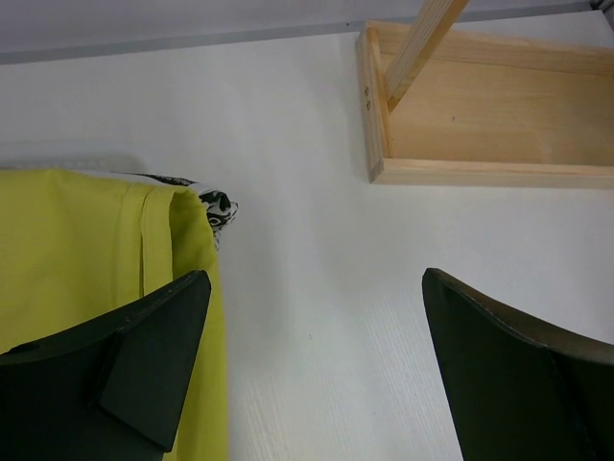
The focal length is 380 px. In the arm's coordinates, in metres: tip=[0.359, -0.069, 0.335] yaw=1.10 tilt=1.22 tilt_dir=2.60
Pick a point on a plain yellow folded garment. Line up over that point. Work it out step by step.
Plain yellow folded garment: at (77, 240)
Spot straight below the gripper: (264, 335)
Gap right in the picture ≈ -0.129 m
Gap up in the picture ≈ 0.037 m
Picture right, in the arm's axes = (cos(yaw), sin(yaw)) = (cos(1.10), sin(1.10)) = (0.454, 0.891)
Picture up, in the arm's axes = (-sin(yaw), cos(yaw)) = (-0.891, 0.454)
Move = gap right × picture right + gap up × picture up = -0.129 × (0.454, 0.891) + 0.037 × (-0.891, 0.454) = (-0.092, -0.098) m
Target = tip + move = (0.359, -0.069) + (-0.092, -0.098) = (0.267, -0.167) m
Length of the move = √((-0.092)² + (-0.098)²) = 0.134 m
Already lined up (within 0.02 m)? 0.134 ≥ 0.02, so no
